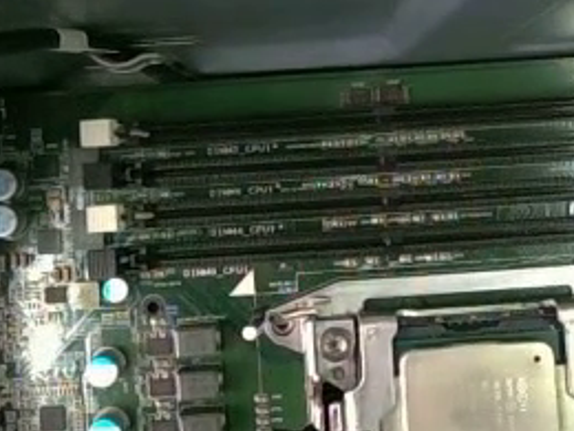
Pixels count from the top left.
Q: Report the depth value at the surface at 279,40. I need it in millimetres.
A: 194
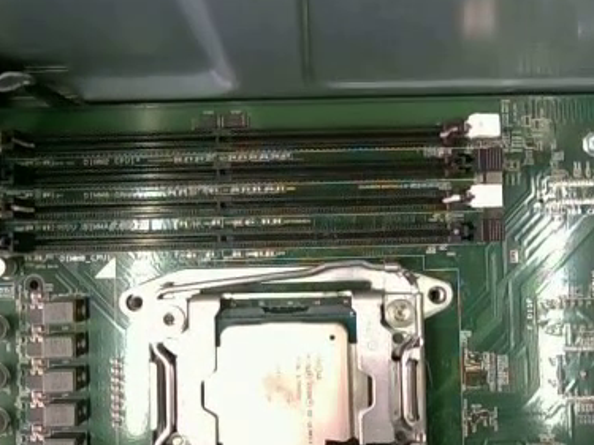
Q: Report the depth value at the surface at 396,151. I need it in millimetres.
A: 195
